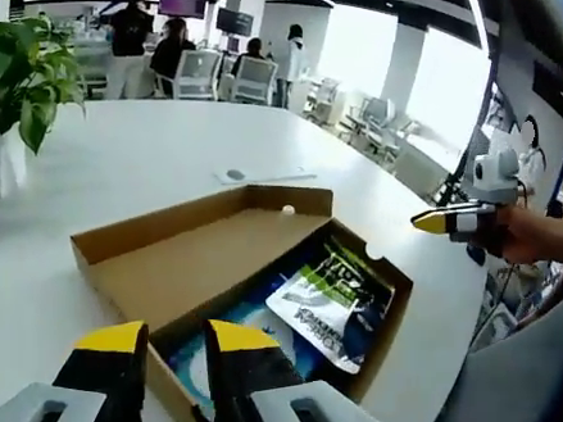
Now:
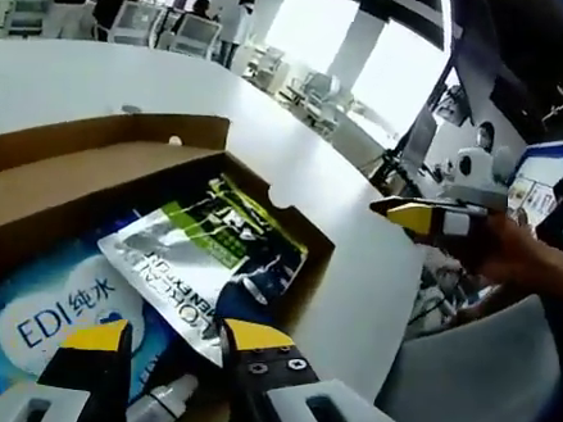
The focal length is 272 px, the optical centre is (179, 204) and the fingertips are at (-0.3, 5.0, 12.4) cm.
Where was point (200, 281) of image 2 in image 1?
[332, 319]
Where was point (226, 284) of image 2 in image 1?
[347, 319]
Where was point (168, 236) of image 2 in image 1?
[307, 291]
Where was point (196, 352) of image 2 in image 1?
[336, 366]
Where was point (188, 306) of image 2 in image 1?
[327, 337]
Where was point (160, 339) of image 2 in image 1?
[308, 361]
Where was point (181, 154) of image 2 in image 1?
[299, 223]
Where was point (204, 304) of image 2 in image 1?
[336, 335]
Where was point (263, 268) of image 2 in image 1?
[366, 306]
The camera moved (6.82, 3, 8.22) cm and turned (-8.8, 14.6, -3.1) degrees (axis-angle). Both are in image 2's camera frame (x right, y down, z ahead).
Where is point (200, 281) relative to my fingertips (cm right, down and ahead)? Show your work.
In image 1: (332, 319)
Lens distortion: too large to triangulate
Depth by eye: about 18.0 cm
Right of the camera: about 1.5 cm
Down from the camera: about 5.2 cm
From the fingertips = (right, down, depth) - fingertips = (1.5, 5.2, 18.0) - (-0.3, 5.0, 12.4) = (1.8, 0.2, 5.6) cm
Would closing now pinch that exact spot? no
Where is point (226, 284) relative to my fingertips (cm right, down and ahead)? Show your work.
In image 1: (347, 319)
Lens distortion: too large to triangulate
Depth by eye: about 18.5 cm
Right of the camera: about 3.4 cm
Down from the camera: about 5.6 cm
From the fingertips = (right, down, depth) - fingertips = (3.4, 5.6, 18.5) - (-0.3, 5.0, 12.4) = (3.7, 0.6, 6.1) cm
Would closing now pinch that exact spot? no
